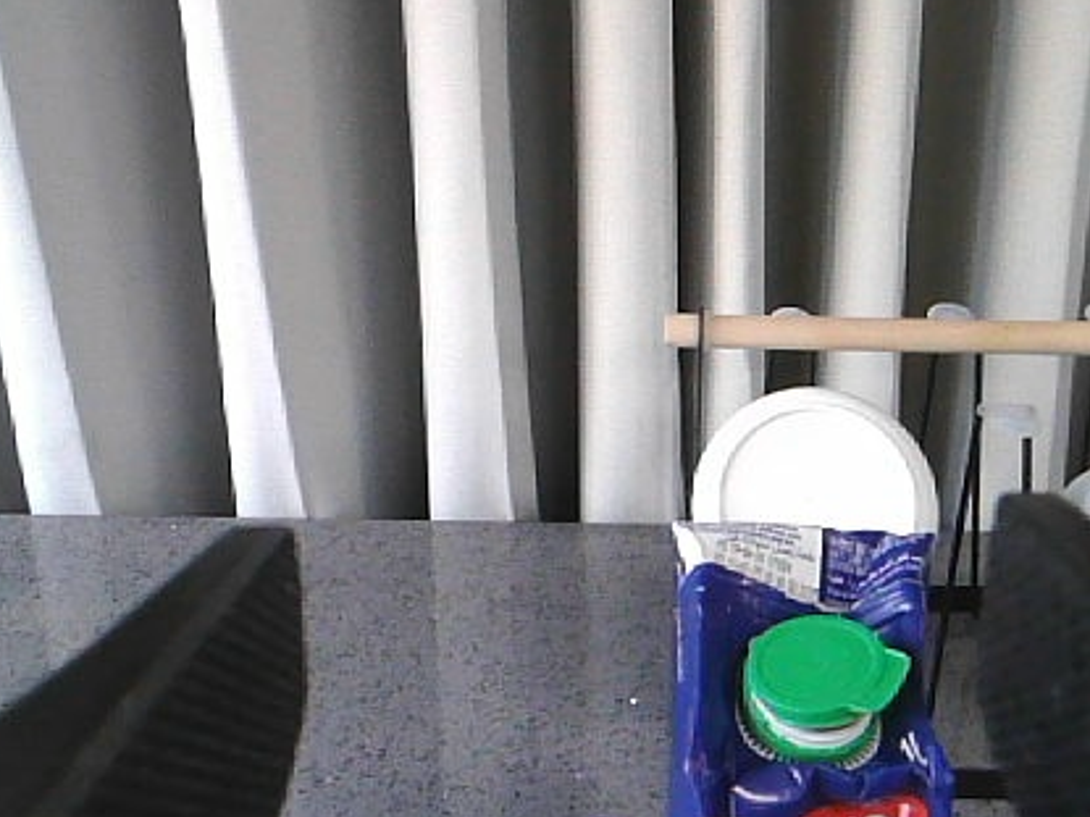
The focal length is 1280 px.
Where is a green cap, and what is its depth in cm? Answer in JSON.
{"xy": [820, 673], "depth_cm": 27.8}
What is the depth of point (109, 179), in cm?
66.3
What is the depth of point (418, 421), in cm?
73.4
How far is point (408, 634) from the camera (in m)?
0.616
